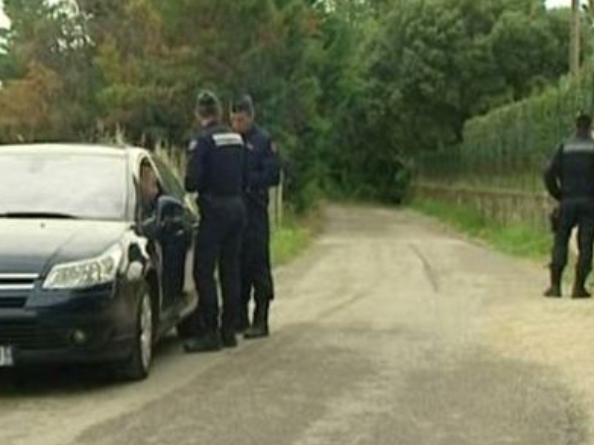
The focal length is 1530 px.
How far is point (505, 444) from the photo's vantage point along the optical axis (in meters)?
7.62

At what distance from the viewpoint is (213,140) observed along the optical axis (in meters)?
11.2

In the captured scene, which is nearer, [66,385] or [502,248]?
[66,385]

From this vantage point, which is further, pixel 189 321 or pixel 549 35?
pixel 549 35

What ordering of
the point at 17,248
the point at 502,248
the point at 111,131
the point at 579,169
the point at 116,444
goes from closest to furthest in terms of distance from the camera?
the point at 116,444, the point at 17,248, the point at 579,169, the point at 502,248, the point at 111,131

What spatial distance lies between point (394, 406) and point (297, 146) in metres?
33.1

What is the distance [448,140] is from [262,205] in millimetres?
50397

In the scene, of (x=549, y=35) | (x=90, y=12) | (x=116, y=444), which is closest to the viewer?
(x=116, y=444)

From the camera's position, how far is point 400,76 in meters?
63.4

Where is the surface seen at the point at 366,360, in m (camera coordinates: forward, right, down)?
(10.69, 0.49, 0.97)

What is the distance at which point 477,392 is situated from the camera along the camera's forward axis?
925 cm

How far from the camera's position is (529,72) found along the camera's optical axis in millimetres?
60227

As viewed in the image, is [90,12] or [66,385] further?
[90,12]

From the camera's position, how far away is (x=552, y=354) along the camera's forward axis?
10.9 m

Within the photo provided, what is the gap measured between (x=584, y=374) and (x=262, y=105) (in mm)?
29486

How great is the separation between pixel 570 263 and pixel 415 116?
4398 centimetres

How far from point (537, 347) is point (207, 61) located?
89.5 feet

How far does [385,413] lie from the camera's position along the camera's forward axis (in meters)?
8.47

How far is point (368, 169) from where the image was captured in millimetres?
74446

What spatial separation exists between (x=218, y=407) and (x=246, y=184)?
3395 mm

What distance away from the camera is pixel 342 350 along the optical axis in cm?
1126

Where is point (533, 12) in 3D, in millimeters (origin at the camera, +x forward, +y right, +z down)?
(60688, 9334, -8259)

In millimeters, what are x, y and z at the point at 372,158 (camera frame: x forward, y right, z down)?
(73335, 3633, -3052)
